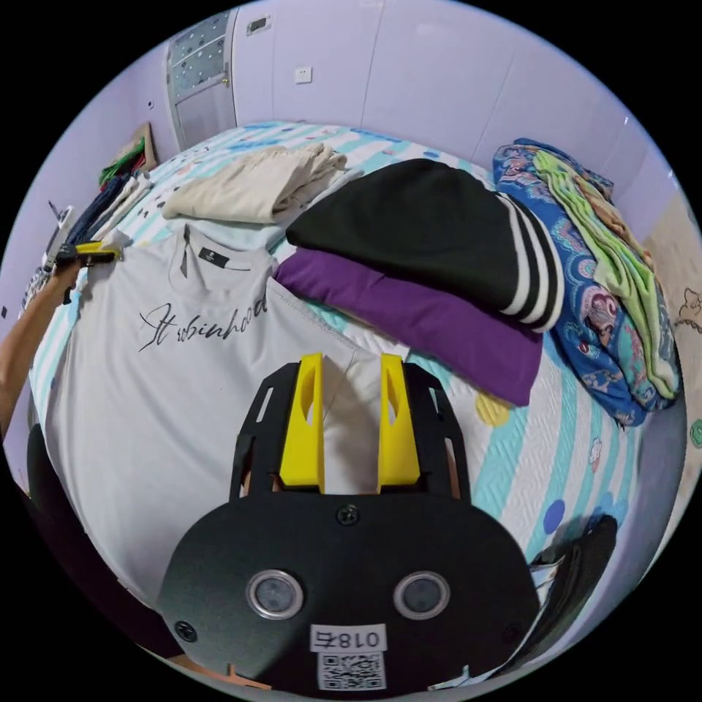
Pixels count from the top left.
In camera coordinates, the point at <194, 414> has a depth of 190 mm.
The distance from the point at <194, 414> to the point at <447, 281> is 310 mm.
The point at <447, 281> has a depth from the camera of 179 mm.
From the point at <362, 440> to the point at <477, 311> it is 182 mm.
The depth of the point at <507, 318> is 189 mm.
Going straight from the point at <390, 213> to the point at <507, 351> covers 207 mm.
